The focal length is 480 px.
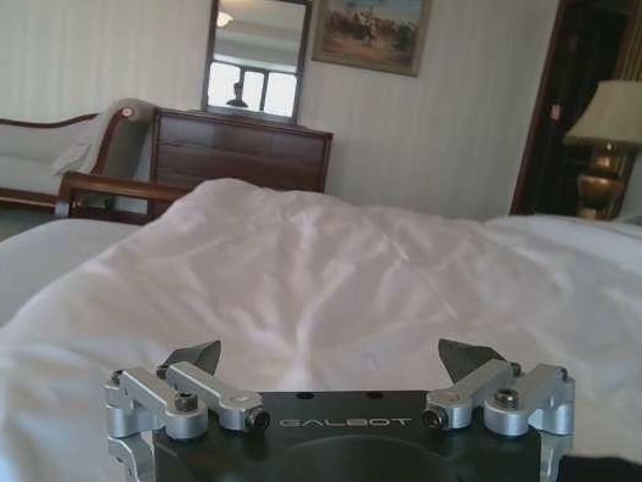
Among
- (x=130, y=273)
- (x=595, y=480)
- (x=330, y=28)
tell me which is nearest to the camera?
(x=595, y=480)

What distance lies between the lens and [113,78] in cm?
337.9

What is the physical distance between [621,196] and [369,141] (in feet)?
5.604

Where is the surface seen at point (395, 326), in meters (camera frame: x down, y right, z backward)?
(0.096, 0.084, -0.543)

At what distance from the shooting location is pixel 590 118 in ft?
8.163

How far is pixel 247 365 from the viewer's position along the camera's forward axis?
42.1cm

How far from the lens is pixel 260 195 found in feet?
4.870

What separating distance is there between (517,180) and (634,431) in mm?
3645

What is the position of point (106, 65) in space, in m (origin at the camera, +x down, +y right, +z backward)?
(-1.255, -1.532, -3.354)

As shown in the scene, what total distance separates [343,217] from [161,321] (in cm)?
84.5

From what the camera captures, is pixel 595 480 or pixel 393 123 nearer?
pixel 595 480

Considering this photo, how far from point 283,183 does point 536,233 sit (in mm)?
1865

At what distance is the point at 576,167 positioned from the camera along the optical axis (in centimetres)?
363.5

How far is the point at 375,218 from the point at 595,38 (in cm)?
309.6

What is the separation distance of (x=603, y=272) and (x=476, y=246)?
0.882ft

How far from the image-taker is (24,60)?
3.290 m

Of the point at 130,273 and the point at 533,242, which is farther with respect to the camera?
the point at 533,242

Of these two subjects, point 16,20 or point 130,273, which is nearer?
point 130,273

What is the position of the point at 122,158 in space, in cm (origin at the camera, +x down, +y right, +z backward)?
(-52.7, -127.6, -302.9)

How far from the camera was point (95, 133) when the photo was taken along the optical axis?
2.798m

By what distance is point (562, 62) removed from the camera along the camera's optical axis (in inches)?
139.78

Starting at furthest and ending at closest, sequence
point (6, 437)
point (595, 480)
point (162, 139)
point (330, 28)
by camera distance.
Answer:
point (330, 28)
point (162, 139)
point (595, 480)
point (6, 437)

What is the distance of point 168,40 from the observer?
3.364 m
